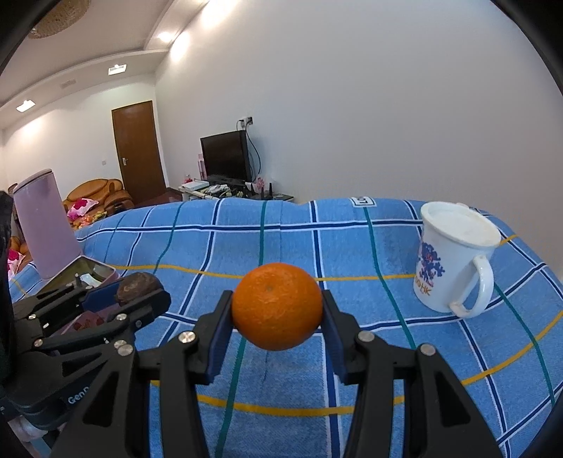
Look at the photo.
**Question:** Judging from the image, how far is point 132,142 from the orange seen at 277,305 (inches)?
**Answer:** 183.3 in

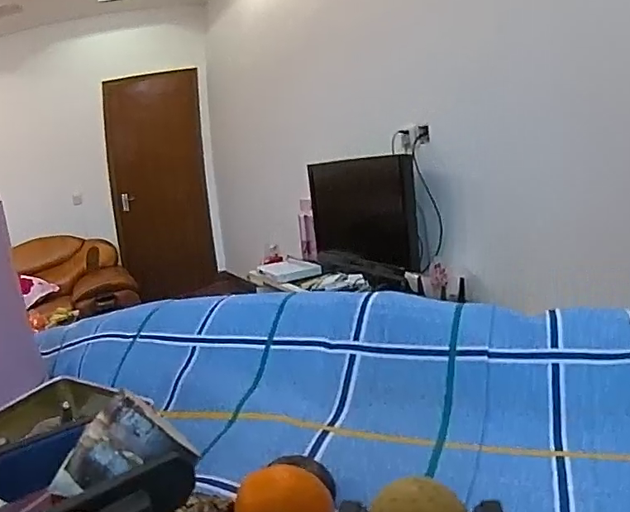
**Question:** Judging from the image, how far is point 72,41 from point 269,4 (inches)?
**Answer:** 83.5 in

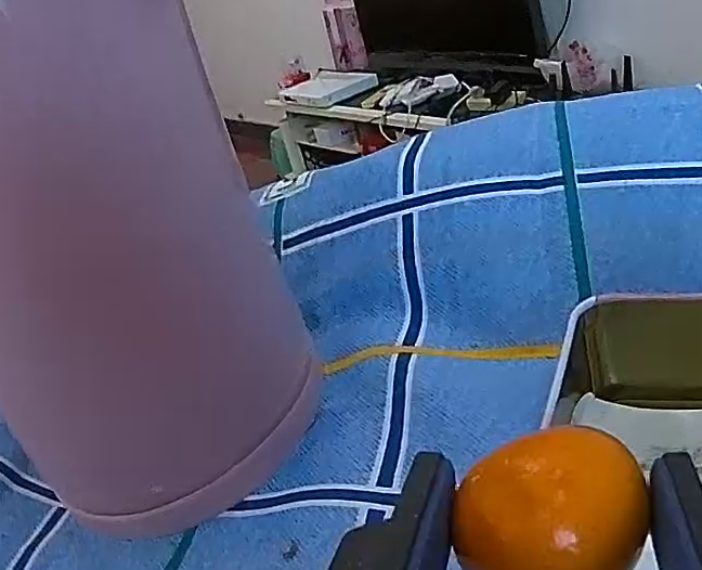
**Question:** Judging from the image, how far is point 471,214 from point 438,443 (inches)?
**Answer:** 4.4 in

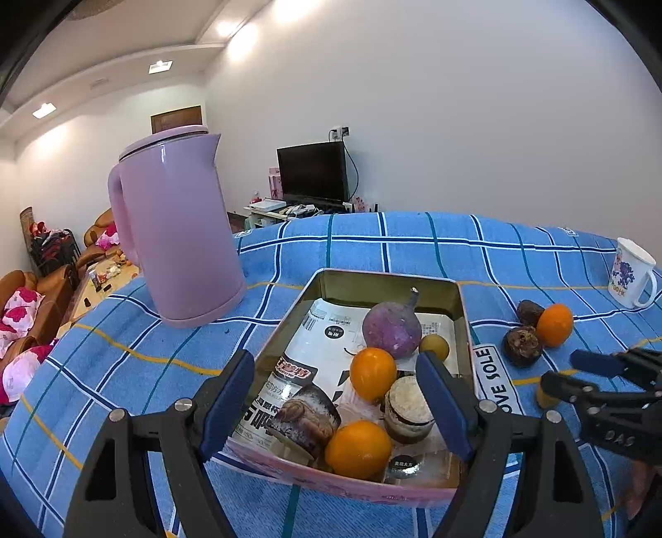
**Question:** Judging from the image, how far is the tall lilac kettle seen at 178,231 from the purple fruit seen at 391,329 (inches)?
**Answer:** 9.1 in

